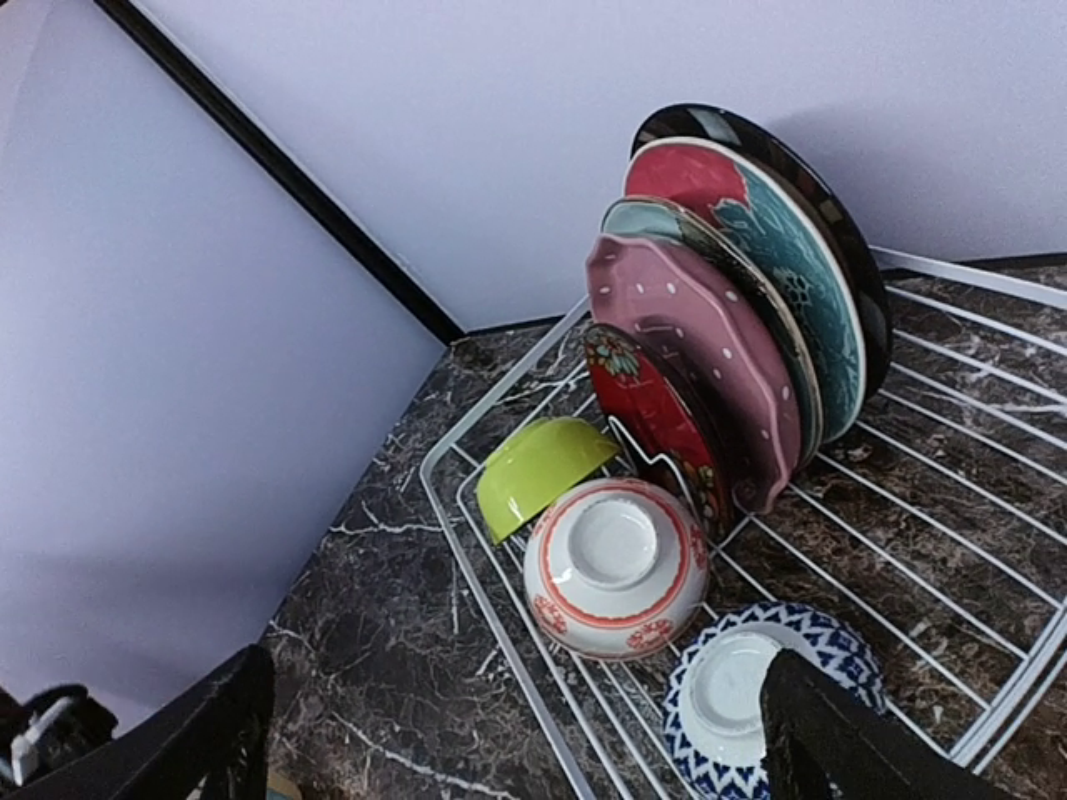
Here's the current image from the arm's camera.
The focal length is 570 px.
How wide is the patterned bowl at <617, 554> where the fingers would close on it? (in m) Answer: Approx. 0.103 m
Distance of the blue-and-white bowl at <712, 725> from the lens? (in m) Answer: Approx. 0.211 m
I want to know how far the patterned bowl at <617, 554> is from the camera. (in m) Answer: Approx. 0.281 m
